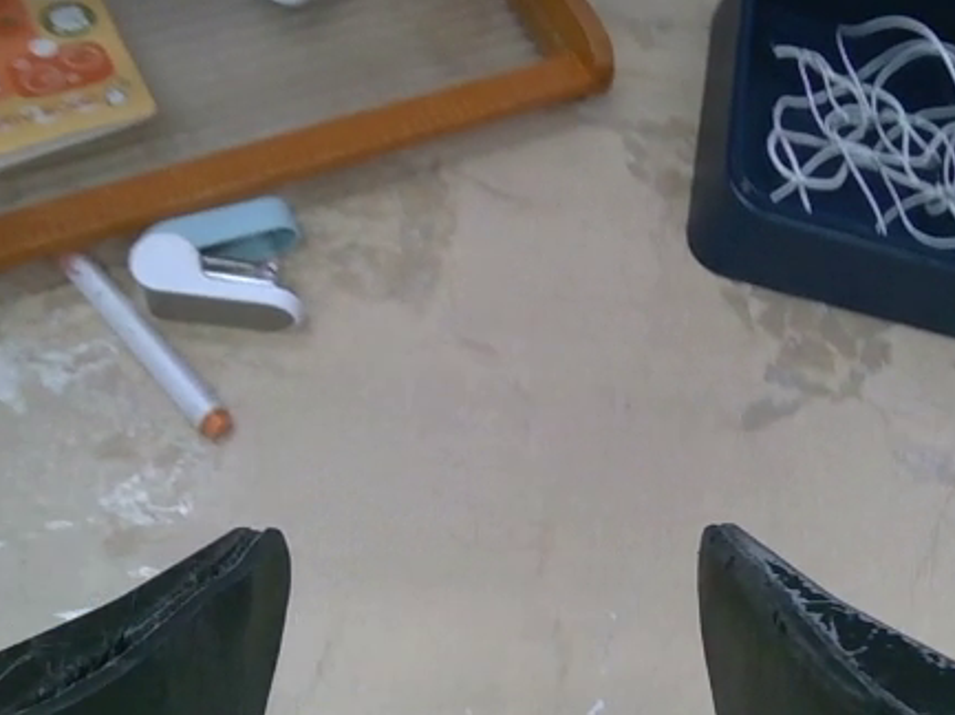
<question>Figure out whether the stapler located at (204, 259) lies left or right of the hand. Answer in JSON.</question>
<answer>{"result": "left"}</answer>
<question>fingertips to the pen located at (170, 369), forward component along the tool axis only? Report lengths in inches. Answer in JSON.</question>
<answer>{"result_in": 6.8}</answer>
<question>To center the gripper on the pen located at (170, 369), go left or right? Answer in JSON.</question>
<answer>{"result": "left"}</answer>
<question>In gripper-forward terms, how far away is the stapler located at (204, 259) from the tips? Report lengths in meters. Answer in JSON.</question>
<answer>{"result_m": 0.209}</answer>
